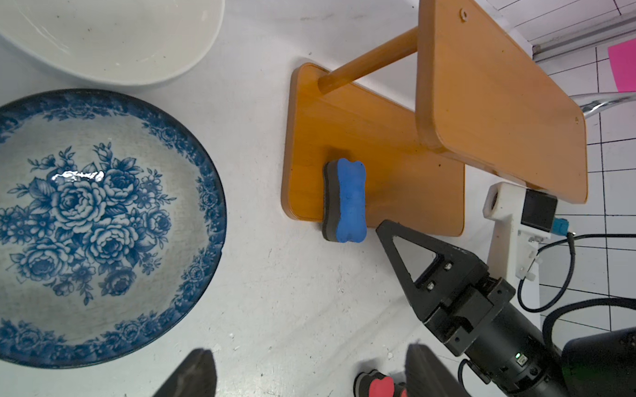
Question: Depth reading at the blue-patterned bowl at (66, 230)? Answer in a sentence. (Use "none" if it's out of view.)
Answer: The z-distance from the camera to the blue-patterned bowl at (66, 230) is 167 millimeters.

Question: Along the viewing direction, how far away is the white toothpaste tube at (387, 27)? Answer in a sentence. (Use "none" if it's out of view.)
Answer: none

